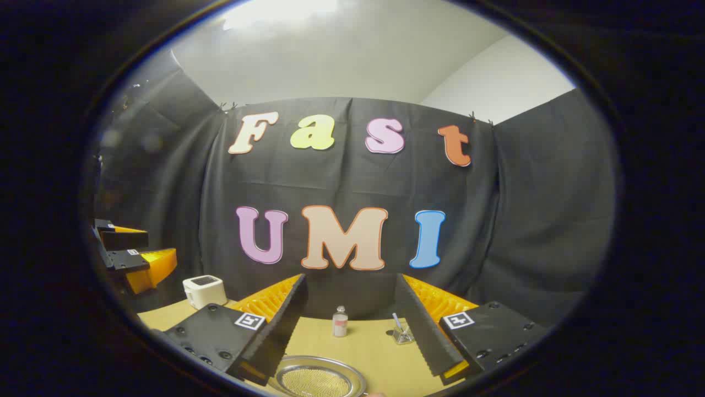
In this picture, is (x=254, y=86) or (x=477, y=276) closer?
(x=477, y=276)

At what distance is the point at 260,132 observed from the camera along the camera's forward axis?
2.577ft

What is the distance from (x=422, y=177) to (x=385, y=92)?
1.960 metres

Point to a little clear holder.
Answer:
[402,333]

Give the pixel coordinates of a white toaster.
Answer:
(204, 290)

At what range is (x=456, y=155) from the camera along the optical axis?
0.780 metres

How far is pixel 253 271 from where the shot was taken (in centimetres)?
73.1

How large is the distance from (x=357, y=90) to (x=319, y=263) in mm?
2298

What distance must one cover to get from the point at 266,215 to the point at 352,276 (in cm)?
50.7

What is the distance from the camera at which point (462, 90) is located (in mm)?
1170

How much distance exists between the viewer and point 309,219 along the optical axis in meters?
0.753

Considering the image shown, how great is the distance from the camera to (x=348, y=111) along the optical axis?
80.9 centimetres

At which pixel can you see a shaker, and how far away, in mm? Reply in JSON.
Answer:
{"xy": [340, 323], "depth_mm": 556}

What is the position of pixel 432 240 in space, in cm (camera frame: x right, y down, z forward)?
(37.0, 19.7, 75.8)

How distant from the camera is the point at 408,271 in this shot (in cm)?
74.9

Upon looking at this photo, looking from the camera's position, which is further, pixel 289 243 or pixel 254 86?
pixel 254 86

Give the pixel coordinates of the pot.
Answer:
(319, 379)

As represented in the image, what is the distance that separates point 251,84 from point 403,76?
1912 mm

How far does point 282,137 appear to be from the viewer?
2.562ft

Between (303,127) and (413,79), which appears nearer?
(303,127)

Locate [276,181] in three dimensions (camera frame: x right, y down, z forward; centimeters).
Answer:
(-35.8, -11.5, 76.3)
